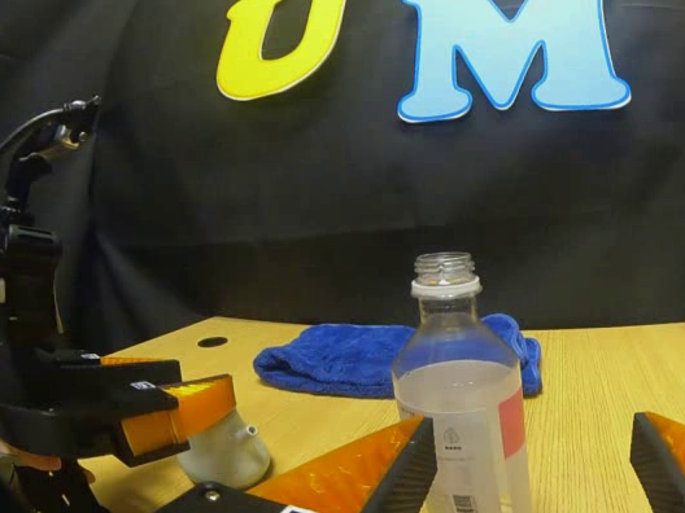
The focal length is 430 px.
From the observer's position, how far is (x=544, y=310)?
23.15 inches

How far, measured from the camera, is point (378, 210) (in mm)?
703

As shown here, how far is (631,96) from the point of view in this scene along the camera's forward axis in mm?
468

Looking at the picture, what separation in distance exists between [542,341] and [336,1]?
801 millimetres

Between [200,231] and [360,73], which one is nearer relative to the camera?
[360,73]

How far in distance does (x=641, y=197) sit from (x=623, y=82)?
0.213 meters

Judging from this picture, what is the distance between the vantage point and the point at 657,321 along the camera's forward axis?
49.6 cm

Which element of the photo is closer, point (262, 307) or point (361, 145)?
point (361, 145)

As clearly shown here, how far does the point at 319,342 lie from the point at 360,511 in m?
0.545

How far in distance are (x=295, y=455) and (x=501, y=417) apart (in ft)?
0.903

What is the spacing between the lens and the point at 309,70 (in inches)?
28.90

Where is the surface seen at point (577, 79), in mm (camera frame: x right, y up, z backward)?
(332, 316, -505)

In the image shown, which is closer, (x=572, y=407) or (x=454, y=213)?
(x=572, y=407)

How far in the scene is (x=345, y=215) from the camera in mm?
736

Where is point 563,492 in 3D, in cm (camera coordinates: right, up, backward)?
(13.1, -19.4, -21.8)

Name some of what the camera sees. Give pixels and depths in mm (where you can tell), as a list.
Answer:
- uncapped clear water bottle (466, 411)
- teapot (221, 454): 284 mm

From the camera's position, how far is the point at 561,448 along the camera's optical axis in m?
0.275

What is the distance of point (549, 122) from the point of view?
53.9 centimetres
